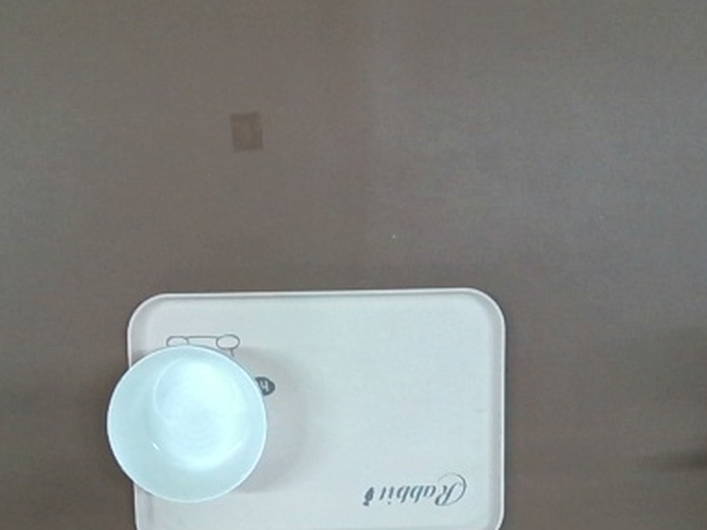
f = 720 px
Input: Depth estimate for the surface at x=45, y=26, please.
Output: 56.4 centimetres, roughly.
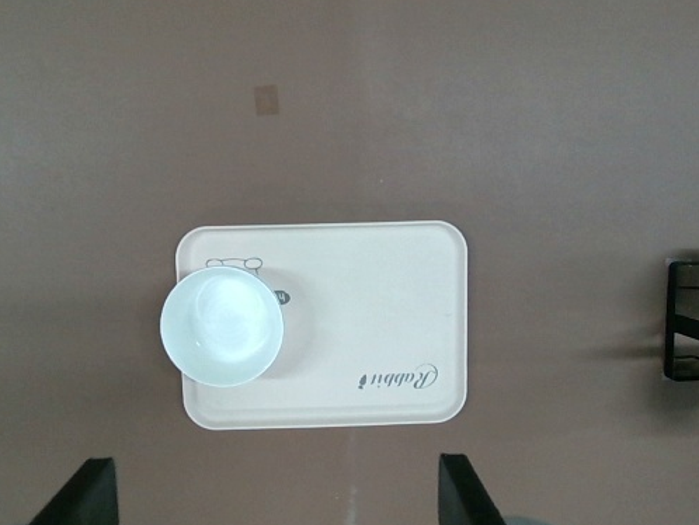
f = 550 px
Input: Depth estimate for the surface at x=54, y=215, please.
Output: 54.9 centimetres, roughly.
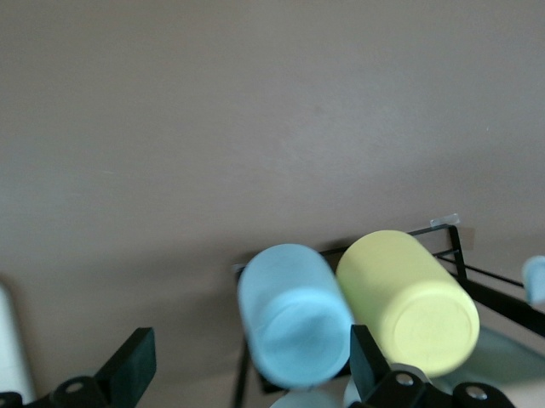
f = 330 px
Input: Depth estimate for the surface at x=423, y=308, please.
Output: 17.5 centimetres, roughly.
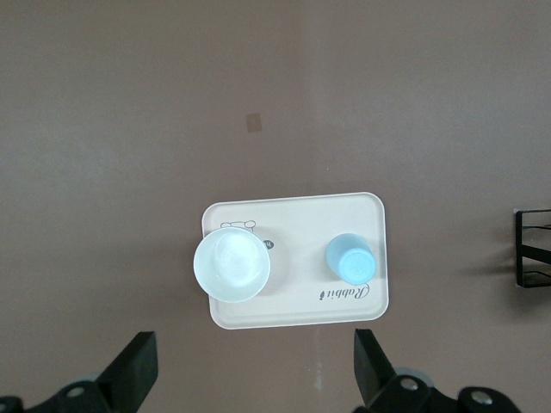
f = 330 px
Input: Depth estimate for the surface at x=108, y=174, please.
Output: 56.5 centimetres, roughly.
